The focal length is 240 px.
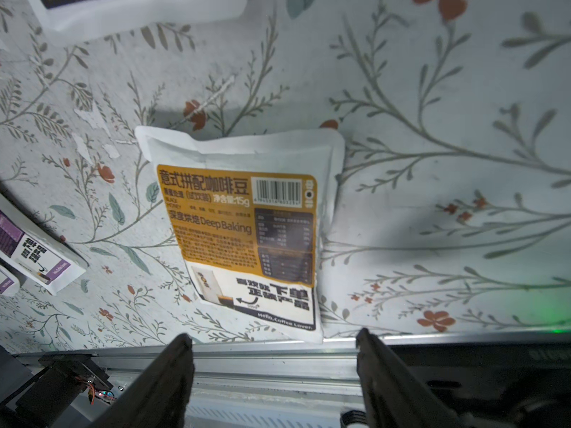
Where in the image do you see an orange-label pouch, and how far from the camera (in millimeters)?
(243, 237), 127 millimeters

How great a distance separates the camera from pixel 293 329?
0.159 m

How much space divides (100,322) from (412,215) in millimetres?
338

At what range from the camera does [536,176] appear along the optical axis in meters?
0.085

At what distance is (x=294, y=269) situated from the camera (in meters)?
0.129

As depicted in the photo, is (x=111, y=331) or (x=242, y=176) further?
(x=111, y=331)

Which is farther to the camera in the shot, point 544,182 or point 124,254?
point 124,254

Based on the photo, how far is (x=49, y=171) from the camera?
164 millimetres

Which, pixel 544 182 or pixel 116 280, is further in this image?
pixel 116 280

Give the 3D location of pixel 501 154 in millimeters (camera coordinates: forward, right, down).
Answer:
(84, 74, -19)

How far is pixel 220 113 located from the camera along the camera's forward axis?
107mm

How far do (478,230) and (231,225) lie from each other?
110 millimetres

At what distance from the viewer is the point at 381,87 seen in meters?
0.085

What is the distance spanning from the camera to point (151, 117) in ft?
0.388

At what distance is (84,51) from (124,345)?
11.71 inches

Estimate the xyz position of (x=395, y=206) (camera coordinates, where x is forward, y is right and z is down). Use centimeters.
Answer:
(10.5, 4.7, -0.3)

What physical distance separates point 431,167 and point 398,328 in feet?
0.300

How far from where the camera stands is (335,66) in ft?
0.280
